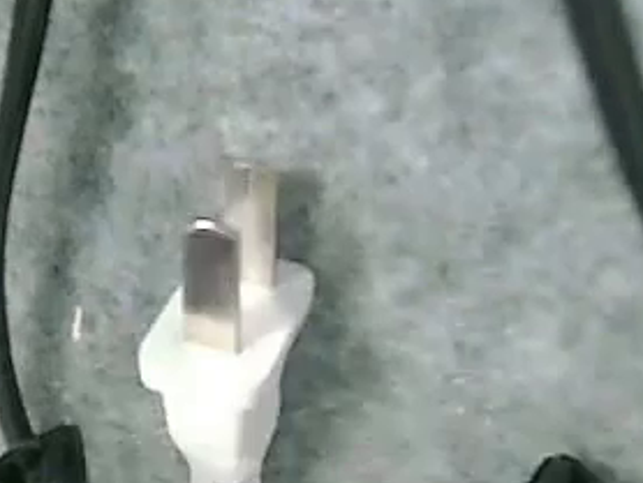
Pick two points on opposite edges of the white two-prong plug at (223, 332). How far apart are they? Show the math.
Actual size ≈ 3.9 cm
Edges: (191, 480), (260, 169)
Apparent size = sqrt((260 - 191)^2 + (480 - 169)^2) = 319 px
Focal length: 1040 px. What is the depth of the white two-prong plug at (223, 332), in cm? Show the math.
Depth = focal length * actual size / apparent size = 1040 * 3.9 / 319 = 12.7 cm
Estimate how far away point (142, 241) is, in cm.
13.3
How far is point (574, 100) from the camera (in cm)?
10.5
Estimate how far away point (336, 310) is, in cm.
12.6
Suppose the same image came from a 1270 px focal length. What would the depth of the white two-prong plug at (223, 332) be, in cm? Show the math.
Depth = focal length * actual size / apparent size = 1270 * 3.9 / 319 = 15.5 cm
